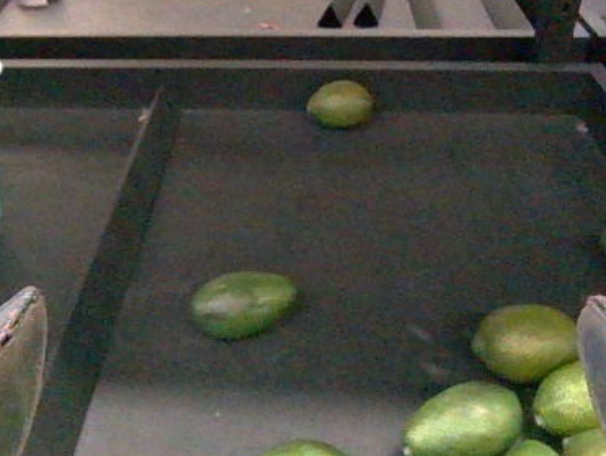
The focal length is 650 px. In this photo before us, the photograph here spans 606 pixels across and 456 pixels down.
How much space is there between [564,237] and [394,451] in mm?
349

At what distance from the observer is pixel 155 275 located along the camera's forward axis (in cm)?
68.1

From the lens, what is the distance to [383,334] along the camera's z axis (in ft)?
2.050

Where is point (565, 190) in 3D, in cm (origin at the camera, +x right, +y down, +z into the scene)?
(31.8, -4.7, 80.9)

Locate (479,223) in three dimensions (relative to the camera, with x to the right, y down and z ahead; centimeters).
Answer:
(20.0, -0.7, 76.0)

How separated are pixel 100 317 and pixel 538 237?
475mm

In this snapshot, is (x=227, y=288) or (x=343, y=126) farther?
(x=343, y=126)

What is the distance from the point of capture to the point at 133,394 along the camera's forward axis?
1.869 ft

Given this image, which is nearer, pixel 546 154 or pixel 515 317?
pixel 515 317

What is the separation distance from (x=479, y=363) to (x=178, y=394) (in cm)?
26.4

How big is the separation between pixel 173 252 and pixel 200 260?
32mm

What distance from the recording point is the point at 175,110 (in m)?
0.918

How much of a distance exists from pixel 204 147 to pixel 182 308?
29.1 cm

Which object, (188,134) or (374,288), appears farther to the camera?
(188,134)

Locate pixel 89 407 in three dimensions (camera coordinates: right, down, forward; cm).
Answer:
(-18.3, 15.3, 55.7)

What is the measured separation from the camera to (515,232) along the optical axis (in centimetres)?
74.8

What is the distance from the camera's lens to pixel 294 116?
3.062 ft

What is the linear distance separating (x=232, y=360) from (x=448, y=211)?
324 mm

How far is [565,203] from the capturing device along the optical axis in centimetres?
79.0

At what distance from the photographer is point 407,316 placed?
64.4cm

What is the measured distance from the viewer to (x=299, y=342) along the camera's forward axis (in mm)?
617
